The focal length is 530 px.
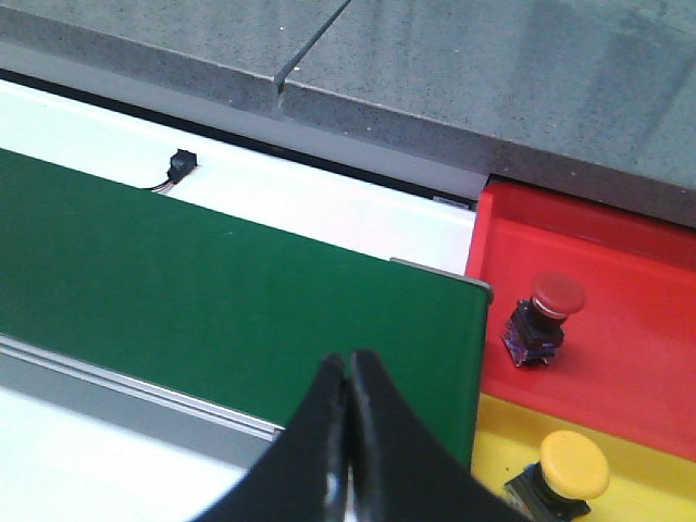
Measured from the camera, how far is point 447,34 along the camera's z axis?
657mm

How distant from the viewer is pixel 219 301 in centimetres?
35.6

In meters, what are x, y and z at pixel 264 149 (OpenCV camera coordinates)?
(-0.088, -0.109, 0.590)

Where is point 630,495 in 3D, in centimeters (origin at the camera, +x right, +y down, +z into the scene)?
(19.3, 16.7, 36.5)

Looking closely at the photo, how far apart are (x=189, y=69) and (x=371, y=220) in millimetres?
236

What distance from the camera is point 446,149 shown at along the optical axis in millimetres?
517

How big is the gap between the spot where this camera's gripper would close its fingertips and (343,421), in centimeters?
3.1

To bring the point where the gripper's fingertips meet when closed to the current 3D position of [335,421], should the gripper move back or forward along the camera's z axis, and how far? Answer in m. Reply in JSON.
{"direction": "back", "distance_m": 0.032}

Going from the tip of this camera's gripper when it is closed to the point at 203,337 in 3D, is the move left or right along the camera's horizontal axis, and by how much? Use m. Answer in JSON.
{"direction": "left", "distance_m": 0.091}

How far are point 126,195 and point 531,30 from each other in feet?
1.820

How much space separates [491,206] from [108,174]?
0.378 metres

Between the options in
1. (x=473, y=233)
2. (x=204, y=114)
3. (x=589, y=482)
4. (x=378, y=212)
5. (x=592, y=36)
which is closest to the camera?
(x=589, y=482)

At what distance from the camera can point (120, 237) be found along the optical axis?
0.383m

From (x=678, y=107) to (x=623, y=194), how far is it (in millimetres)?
179

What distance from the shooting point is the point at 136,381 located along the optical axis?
31.0 centimetres

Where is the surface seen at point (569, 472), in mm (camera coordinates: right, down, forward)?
(122, 121, 293)

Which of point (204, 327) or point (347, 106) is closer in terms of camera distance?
point (204, 327)

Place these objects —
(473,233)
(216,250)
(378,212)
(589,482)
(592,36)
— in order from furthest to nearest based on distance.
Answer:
(592,36)
(378,212)
(473,233)
(216,250)
(589,482)

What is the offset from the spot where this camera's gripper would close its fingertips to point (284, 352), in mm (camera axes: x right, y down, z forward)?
(-40, 33, 218)

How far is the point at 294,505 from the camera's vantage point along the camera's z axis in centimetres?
6.3

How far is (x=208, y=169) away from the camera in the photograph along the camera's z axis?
0.556 metres

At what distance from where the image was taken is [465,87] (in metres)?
0.561

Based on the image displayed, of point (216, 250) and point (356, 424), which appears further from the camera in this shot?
point (216, 250)

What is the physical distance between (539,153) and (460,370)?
24.8 centimetres

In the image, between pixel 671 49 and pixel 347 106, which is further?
pixel 671 49

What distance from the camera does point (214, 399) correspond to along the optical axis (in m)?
0.307

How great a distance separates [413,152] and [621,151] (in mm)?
193
